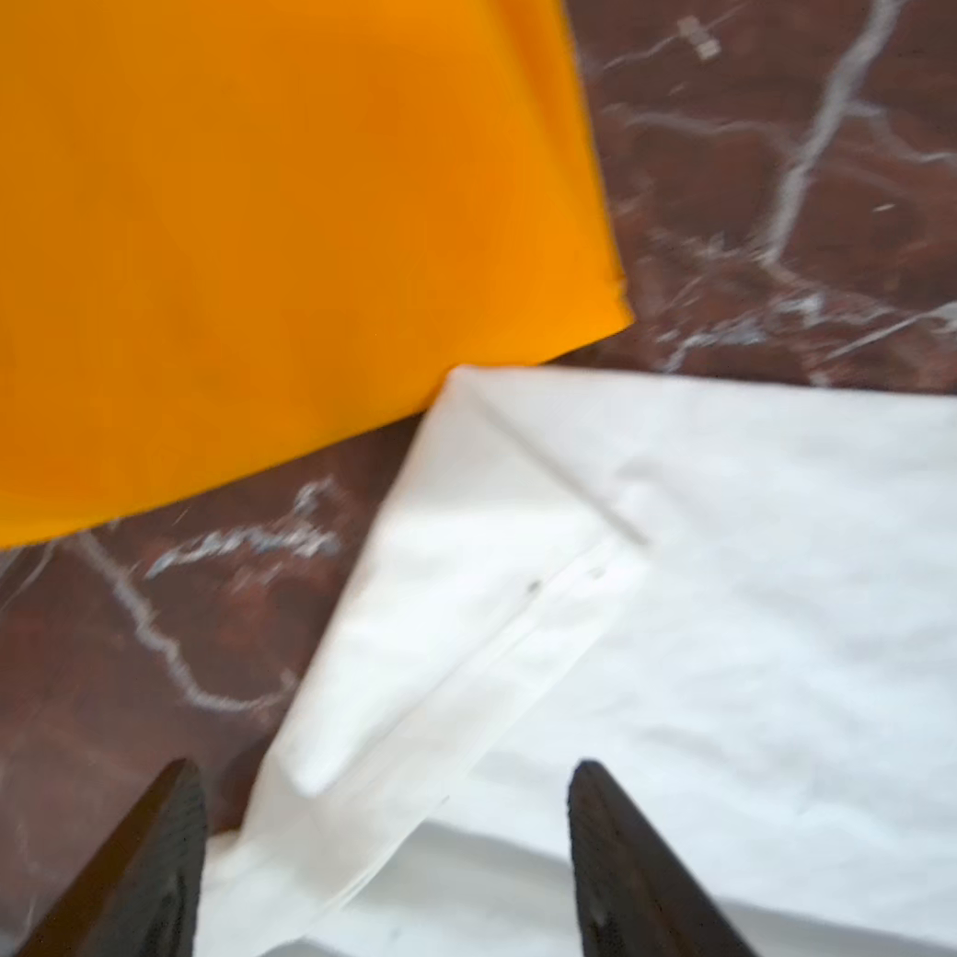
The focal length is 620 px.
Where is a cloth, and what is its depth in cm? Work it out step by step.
Position in the image: (897, 630)
Endpoints: (738, 385), (738, 905)
Span in pixels = 905 - 385 = 520 px
Real span ≈ 13.5 cm
Distance = focal length * real span / span in pixels = 620 * 13.5 / 520 = 16.1 cm
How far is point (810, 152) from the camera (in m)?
0.162
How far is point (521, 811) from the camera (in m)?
0.174
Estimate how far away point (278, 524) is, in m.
0.174
